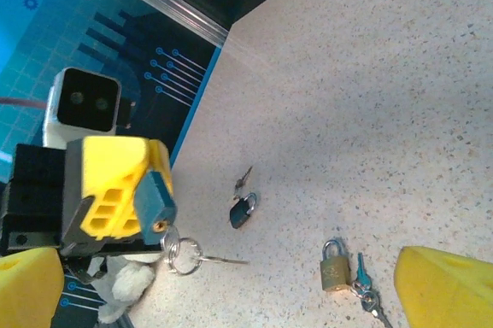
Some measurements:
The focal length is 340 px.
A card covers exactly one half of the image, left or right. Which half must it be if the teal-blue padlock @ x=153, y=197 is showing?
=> right
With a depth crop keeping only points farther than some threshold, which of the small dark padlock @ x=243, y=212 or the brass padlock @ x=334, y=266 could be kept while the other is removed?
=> the small dark padlock
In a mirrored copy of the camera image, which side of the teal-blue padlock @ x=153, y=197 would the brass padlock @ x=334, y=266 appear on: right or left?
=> left
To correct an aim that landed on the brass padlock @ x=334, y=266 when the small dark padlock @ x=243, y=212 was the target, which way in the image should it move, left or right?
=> left
